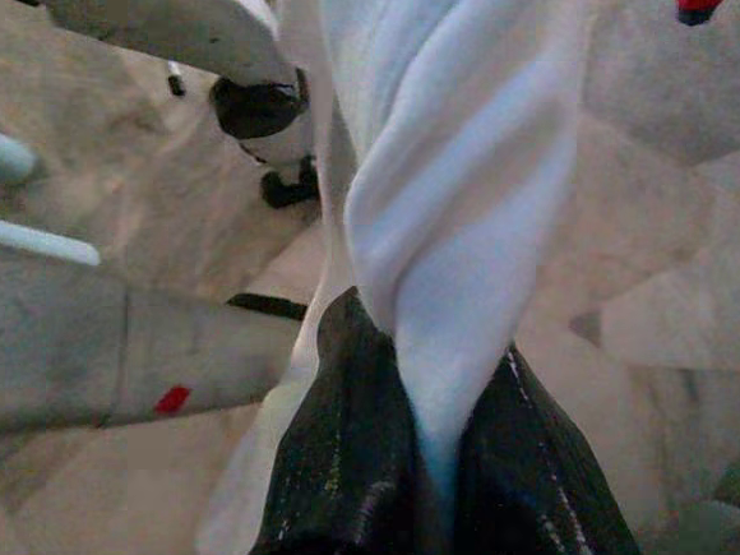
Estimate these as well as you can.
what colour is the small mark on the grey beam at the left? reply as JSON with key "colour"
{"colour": "red"}
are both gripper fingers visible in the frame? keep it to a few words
yes, both are visible
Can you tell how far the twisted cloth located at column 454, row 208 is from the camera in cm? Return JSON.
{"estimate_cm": 6.0}
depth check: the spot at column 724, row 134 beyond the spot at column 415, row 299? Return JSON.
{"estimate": true}
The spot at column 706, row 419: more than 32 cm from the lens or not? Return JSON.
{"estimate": true}
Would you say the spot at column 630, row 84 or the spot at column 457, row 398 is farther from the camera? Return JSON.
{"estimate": "spot at column 630, row 84"}
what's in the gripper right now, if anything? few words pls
a white cloth
